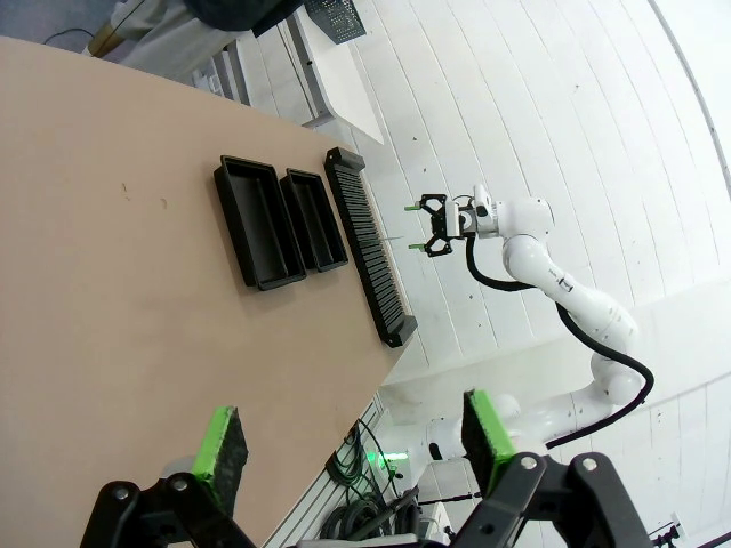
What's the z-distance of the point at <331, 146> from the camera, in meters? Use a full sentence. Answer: Along the camera's viewing axis, the point at <331, 146> is 1.01 meters out.
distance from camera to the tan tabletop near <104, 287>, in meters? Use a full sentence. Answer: By my estimate, the tan tabletop near <104, 287> is 0.33 meters from the camera.
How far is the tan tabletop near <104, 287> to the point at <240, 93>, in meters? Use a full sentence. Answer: The distance from the tan tabletop near <104, 287> to the point at <240, 93> is 2.21 meters.
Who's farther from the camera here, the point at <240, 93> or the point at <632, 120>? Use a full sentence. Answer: Comparing the point at <240, 93> with the point at <632, 120>, the object at greater depth is the point at <240, 93>.
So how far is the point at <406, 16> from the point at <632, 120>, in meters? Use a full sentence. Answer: In the real scene, the point at <406, 16> and the point at <632, 120> are separated by 1.31 meters, point to point.
